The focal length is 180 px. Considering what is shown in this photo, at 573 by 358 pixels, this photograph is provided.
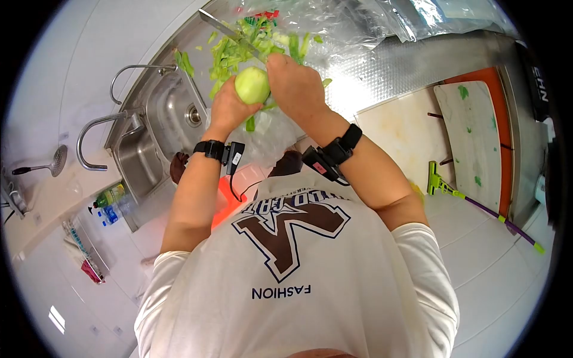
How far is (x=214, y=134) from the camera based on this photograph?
331mm

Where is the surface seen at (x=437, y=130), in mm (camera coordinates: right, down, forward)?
(1068, -376, 869)

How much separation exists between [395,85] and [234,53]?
126.1cm

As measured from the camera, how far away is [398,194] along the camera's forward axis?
0.240 metres

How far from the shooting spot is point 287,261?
7.61 inches

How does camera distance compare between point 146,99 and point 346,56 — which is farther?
point 146,99

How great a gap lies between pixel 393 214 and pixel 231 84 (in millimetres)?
405

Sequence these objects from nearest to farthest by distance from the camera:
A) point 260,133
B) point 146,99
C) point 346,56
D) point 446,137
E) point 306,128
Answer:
point 306,128, point 346,56, point 260,133, point 146,99, point 446,137

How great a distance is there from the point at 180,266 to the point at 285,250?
149 millimetres

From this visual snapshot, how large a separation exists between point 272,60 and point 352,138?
0.548ft

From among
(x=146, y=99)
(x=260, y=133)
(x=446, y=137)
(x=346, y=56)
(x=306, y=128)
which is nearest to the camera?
(x=306, y=128)

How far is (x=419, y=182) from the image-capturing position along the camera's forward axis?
104.0cm

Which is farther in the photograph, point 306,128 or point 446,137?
point 446,137

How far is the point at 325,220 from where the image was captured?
22.5 cm

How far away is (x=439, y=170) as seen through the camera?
0.903 metres

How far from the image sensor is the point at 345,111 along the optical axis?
1049 mm

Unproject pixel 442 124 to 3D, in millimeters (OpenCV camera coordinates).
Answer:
(1109, -420, 839)

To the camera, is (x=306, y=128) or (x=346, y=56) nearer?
(x=306, y=128)

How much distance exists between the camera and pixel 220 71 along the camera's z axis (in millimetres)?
435

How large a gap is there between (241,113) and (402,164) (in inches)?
45.33

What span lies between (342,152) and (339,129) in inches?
1.35

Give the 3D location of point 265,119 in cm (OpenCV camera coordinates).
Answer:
(-4.0, -17.1, 45.4)

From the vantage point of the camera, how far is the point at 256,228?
24.7 centimetres
